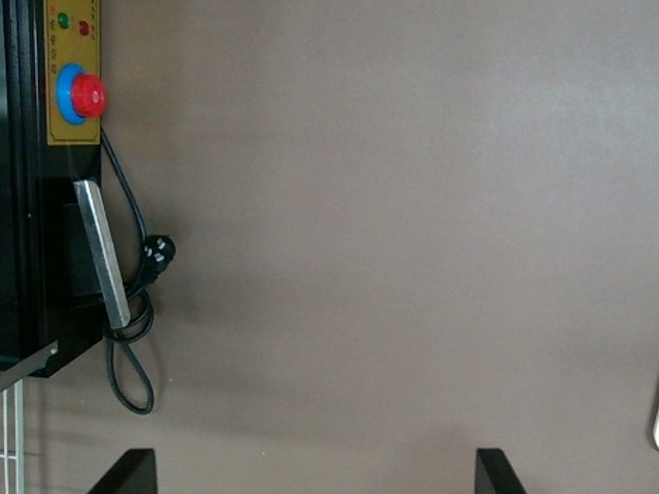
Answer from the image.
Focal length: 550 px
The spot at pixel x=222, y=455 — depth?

Roughly 26.7 in.

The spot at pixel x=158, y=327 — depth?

Roughly 25.9 in.

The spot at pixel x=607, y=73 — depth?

Roughly 21.7 in.

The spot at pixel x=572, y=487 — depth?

Roughly 25.1 in.

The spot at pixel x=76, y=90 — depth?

Roughly 20.8 in.

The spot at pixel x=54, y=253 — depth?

Roughly 20.5 in.

